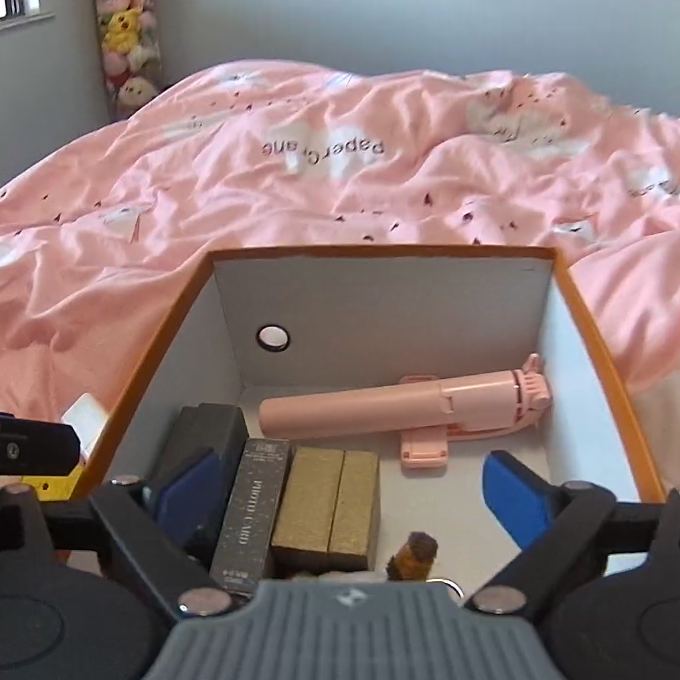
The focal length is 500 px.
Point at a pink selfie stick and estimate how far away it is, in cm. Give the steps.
Position in the image: (401, 407)
Opposite edges: (400, 382), (414, 468)
Apparent span = √((414 − 400)² + (468 − 382)²) = 87 px
Real span ≈ 5.4 cm
Distance = focal length × real span / apparent span = 500 × 5.4 / 87 = 31.0 cm
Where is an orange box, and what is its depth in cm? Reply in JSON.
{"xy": [598, 351], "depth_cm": 21.7}
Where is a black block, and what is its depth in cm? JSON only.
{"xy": [205, 432], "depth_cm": 24.2}
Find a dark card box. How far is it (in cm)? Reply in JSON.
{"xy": [254, 502], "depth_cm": 23.0}
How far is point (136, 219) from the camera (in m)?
0.538
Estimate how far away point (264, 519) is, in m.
0.223
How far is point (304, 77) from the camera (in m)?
1.107
